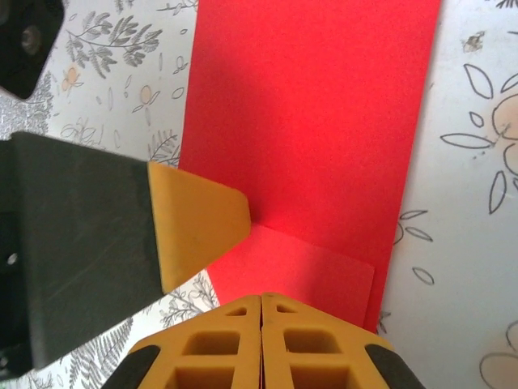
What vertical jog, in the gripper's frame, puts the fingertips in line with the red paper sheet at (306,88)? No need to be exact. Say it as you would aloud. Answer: Up: two inches
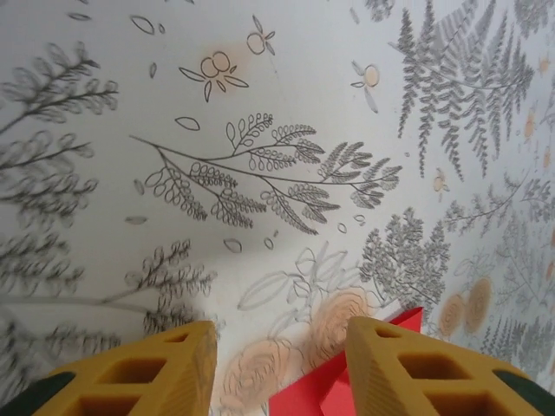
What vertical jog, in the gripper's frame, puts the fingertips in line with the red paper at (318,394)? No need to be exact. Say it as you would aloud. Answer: Down: two inches
